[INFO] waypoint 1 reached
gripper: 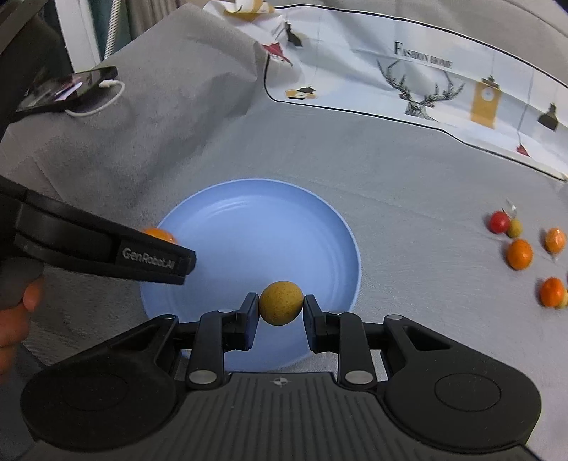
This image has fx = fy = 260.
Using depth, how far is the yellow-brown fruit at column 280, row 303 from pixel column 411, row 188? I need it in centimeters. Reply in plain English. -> The vector from the yellow-brown fruit at column 280, row 303 to pixel column 411, row 188 has a length of 26.7 centimeters.
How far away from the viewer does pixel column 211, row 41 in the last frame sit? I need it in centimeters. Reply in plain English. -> Looking through the camera, pixel column 211, row 41 in the last frame is about 30.7 centimeters away.
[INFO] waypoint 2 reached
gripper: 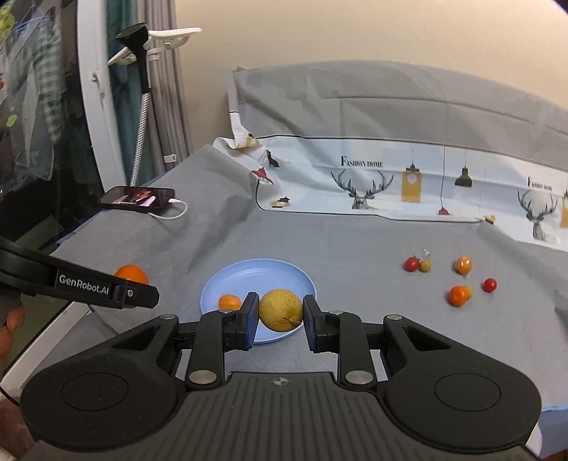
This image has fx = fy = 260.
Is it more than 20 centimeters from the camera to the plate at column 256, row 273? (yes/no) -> Yes.
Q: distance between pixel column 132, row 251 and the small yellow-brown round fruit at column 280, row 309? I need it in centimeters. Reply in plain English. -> Straight-line distance, pixel column 132, row 251 to the small yellow-brown round fruit at column 280, row 309: 35.4 centimeters.
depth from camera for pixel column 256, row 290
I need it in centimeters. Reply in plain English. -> The depth of pixel column 256, row 290 is 47.9 centimeters.
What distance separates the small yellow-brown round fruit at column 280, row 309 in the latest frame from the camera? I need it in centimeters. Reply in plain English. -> The depth of the small yellow-brown round fruit at column 280, row 309 in the latest frame is 13.1 centimeters.
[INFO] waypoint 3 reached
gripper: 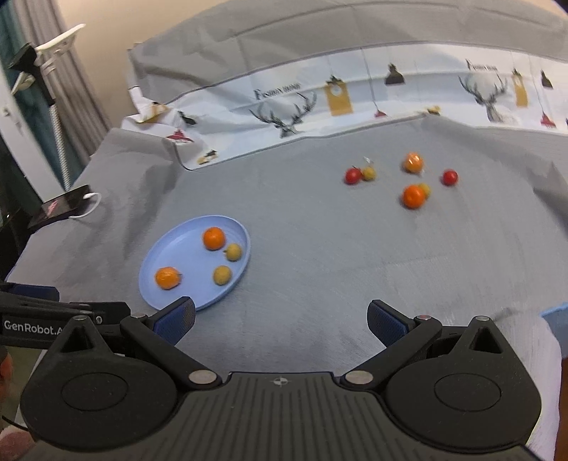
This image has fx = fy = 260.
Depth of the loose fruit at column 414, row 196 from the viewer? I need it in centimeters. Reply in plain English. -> From the lens, the loose fruit at column 414, row 196 is about 38.4 centimeters away.
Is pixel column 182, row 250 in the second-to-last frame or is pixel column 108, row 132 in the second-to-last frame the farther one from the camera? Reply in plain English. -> Out of pixel column 182, row 250 in the second-to-last frame and pixel column 108, row 132 in the second-to-last frame, the one further from the camera is pixel column 108, row 132 in the second-to-last frame.
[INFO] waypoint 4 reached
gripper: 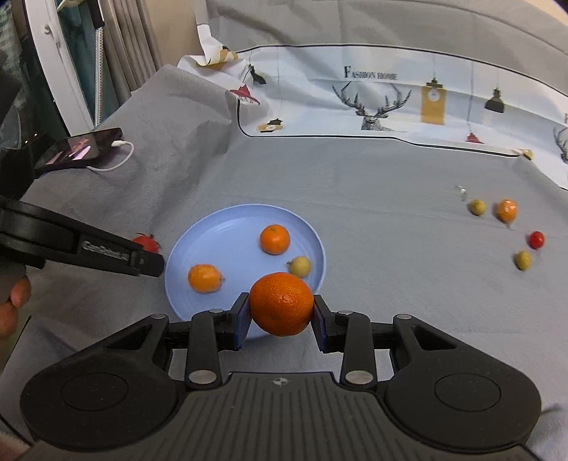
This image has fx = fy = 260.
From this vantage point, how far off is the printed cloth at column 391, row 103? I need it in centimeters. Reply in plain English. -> From the viewpoint of this photo, the printed cloth at column 391, row 103 is 53.7 centimeters away.
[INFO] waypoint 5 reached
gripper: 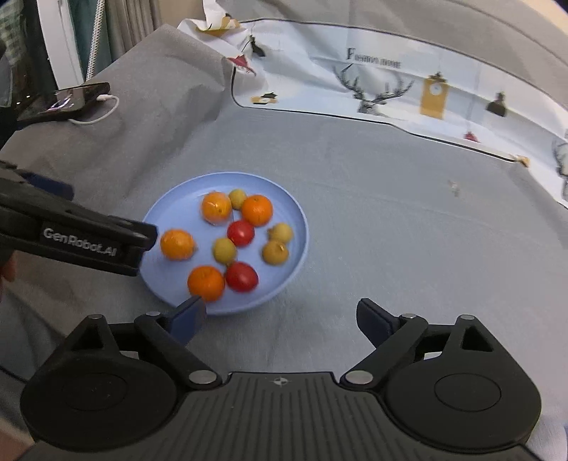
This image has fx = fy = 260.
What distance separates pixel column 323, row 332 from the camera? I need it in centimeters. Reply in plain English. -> Measured from the camera, pixel column 323, row 332 is 24.9 centimeters away.
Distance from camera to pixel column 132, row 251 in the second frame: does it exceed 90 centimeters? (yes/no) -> No.
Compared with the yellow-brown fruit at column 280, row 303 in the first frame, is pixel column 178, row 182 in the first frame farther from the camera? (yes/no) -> Yes.
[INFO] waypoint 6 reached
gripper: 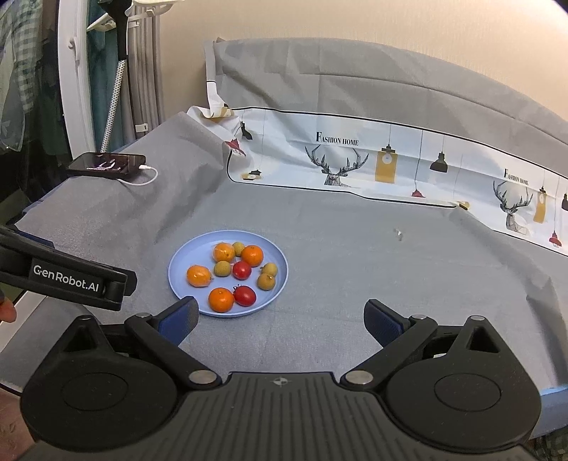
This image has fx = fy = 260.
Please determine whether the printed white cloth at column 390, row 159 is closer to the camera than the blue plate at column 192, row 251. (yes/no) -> No.
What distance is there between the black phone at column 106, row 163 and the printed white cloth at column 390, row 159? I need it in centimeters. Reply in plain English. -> The printed white cloth at column 390, row 159 lies at a distance from the black phone at column 106, row 163 of about 72.3 centimeters.
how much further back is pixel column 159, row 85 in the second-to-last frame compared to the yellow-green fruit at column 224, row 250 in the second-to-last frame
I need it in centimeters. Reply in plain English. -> With the yellow-green fruit at column 224, row 250 in the second-to-last frame set to zero depth, pixel column 159, row 85 in the second-to-last frame sits at 4.9 centimeters.
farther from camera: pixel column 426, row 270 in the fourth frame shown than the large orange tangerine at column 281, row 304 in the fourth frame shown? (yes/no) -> Yes.
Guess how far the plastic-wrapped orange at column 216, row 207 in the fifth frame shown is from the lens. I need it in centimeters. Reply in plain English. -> The plastic-wrapped orange at column 216, row 207 in the fifth frame shown lies at roughly 30.1 centimeters from the camera.
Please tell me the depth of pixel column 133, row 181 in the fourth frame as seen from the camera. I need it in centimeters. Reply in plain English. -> The image puts pixel column 133, row 181 in the fourth frame at a depth of 32.6 centimeters.
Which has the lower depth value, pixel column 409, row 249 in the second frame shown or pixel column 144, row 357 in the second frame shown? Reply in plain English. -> For pixel column 409, row 249 in the second frame shown versus pixel column 144, row 357 in the second frame shown, closer to the camera is pixel column 144, row 357 in the second frame shown.
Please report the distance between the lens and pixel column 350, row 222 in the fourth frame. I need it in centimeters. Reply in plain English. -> The distance from the camera to pixel column 350, row 222 in the fourth frame is 37.4 centimeters.
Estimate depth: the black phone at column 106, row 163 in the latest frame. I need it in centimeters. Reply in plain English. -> In camera coordinates, the black phone at column 106, row 163 in the latest frame has a depth of 39.7 centimeters.
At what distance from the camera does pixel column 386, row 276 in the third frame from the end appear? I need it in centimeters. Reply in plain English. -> Seen from the camera, pixel column 386, row 276 in the third frame from the end lies at a depth of 31.0 centimeters.
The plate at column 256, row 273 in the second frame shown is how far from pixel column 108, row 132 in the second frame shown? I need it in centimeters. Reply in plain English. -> The 3D distance between pixel column 108, row 132 in the second frame shown and the plate at column 256, row 273 in the second frame shown comes to 99.7 centimeters.
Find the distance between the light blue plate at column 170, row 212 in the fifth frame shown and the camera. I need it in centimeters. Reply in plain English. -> The distance from the camera to the light blue plate at column 170, row 212 in the fifth frame shown comes out to 31.8 centimeters.
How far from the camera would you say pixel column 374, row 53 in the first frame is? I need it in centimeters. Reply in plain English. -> The camera depth at pixel column 374, row 53 in the first frame is 42.2 centimeters.
